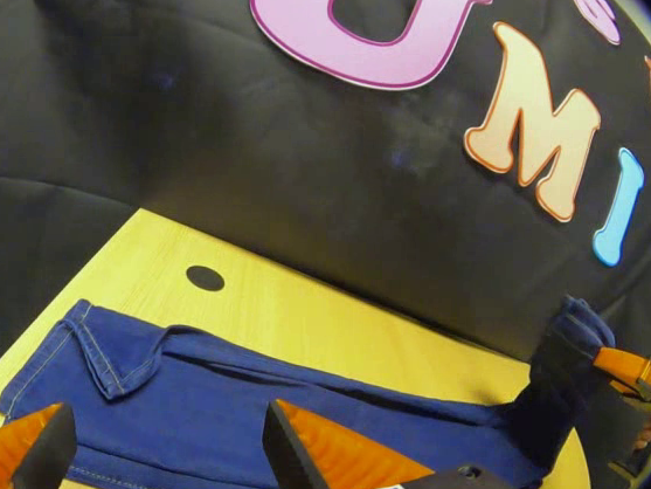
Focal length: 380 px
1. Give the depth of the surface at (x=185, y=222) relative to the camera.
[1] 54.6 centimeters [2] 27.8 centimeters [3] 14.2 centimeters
[1]
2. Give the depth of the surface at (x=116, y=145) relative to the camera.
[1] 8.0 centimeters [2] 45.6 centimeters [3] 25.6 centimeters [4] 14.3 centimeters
[2]
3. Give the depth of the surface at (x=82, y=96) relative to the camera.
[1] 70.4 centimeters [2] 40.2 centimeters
[2]
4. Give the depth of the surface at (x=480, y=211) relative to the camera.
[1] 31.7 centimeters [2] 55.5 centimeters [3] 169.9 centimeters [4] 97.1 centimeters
[2]
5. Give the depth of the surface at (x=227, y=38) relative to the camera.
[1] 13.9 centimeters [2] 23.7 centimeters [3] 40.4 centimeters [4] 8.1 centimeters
[3]
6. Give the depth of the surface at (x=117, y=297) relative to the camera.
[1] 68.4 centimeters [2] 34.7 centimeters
[2]
